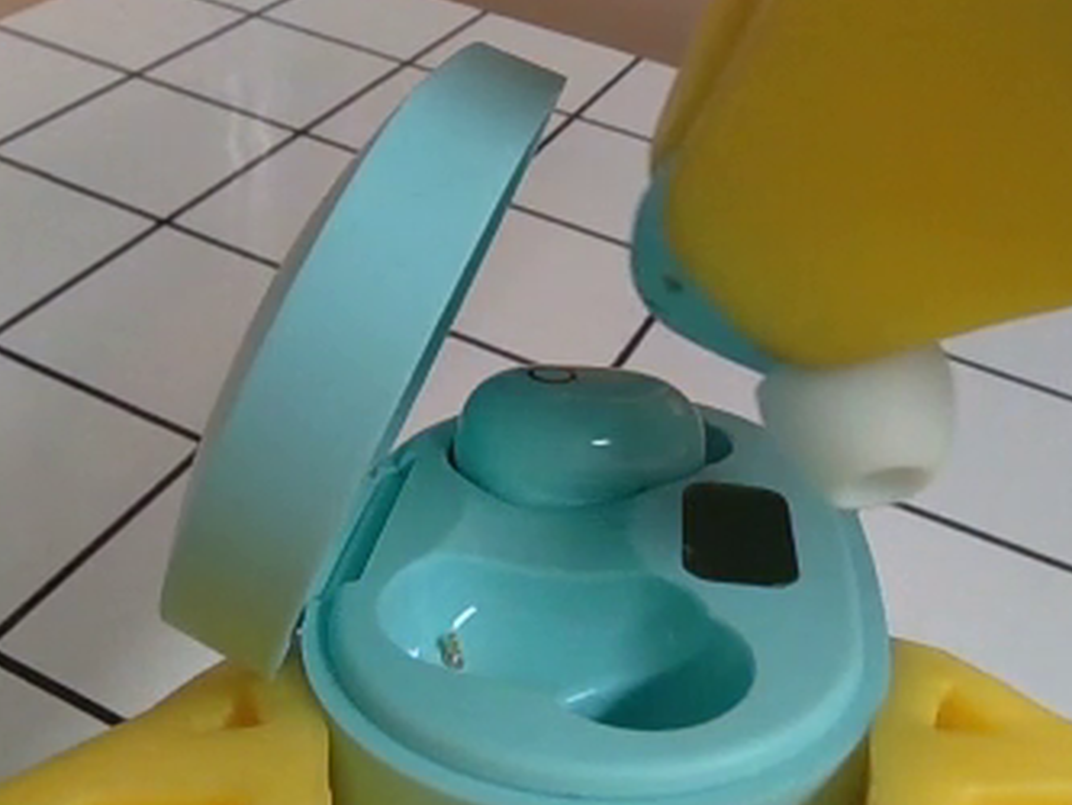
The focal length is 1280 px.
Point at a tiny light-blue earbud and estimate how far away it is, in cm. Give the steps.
Pixel: (548, 436)
Edge pixels: (455, 437), (703, 437)
Size in the image = 703 - 455 = 248 px
Physical size: about 2.0 cm
Depth = focal length * physical size / size in the image = 1280 * 2.0 / 248 = 10.3 cm
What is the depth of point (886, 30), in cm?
6.6
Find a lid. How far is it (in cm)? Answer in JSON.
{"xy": [362, 301], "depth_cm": 7.1}
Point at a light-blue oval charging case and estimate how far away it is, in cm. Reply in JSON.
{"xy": [706, 661], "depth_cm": 8.4}
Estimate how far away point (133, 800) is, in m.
0.070
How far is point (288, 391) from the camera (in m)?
0.071
